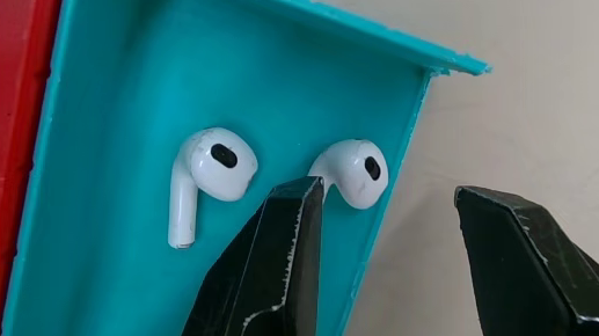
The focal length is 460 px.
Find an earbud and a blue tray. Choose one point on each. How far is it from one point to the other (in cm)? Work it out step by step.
Earbud: pixel (217, 163), depth ≈ 10.2 cm
Blue tray: pixel (175, 44), depth ≈ 10.2 cm
Difference in the image plane ≈ 2.8 cm
Depth difference = 10.2 − 10.2 = 0.0 cm
Total distance = √(difference in the image plane² + depth difference²) = √(2.8² + 0.0²) = 2.8 cm
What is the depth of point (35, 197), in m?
0.080
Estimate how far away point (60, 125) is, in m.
0.082
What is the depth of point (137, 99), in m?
0.102
